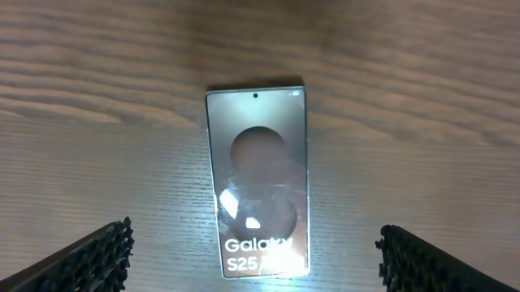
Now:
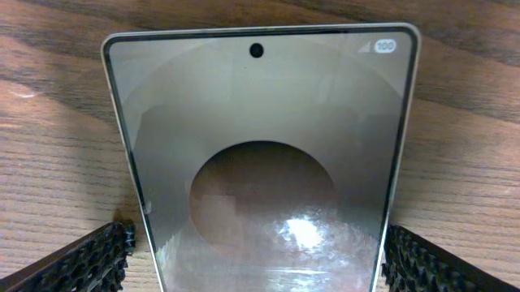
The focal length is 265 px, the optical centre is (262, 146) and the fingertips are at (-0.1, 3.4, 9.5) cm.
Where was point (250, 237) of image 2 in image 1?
[255, 169]
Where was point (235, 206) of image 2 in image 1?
[248, 154]
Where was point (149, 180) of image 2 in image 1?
[215, 144]
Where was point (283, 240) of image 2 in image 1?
[268, 170]
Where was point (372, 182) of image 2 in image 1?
[298, 141]
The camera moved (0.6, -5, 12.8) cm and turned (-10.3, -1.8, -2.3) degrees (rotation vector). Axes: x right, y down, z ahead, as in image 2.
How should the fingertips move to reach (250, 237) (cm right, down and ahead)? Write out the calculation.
Match in image 1: (255, 169)
Lens distortion: small
Corrected for the turn = (255, 169) rotated by (10.3, 1.8, 2.3) degrees = (263, 121)
Disparity in y = 121 - 237 = -116 px
Pixels from centre = 121 - 146 = -25 px
Depth = (focal length * move down - pixels from centre * move ahead) / disparity = (265 * (-5) - (-25) * 12.8) / (-116) = (-1325 - (-320)) / (-116) = -1005 / (-116) = 8.7 cm
Right of the camera = (x - centre x) * depth / focal length = (250 - 262) * 8.7 / 265 = -0.4 cm
Down from the camera = (y - centre y) * depth / focal length = (237 - 146) * 8.7 / 265 = 3.0 cm
From the fingertips = (right, down, depth) - fingertips = (-0.4, 3.0, 8.7) - (-0.1, 3.4, 9.5) = (-0.3, -0.4, -0.8) cm
Between the fingers? yes
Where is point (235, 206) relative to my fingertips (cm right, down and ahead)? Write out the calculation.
Match in image 1: (248, 154)
Lens distortion: small
Corrected for the turn = (248, 154) rotated by (10.3, 1.8, 2.3) degrees = (257, 106)
Disparity in y = 106 - 206 = -100 px
Pixels from centre = 106 - 146 = -40 px
Depth = (focal length * move down - pixels from centre * move ahead) / disparity = (265 * (-5) - (-40) * 12.8) / (-100) = (-1325 - (-512)) / (-100) = -813 / (-100) = 8.1 cm
Right of the camera = (x - centre x) * depth / focal length = (235 - 262) * 8.1 / 265 = -0.8 cm
Down from the camera = (y - centre y) * depth / focal length = (206 - 146) * 8.1 / 265 = 1.8 cm
From the fingertips = (right, down, depth) - fingertips = (-0.8, 1.8, 8.1) - (-0.1, 3.4, 9.5) = (-0.7, -1.6, -1.4) cm
Between the fingers? no
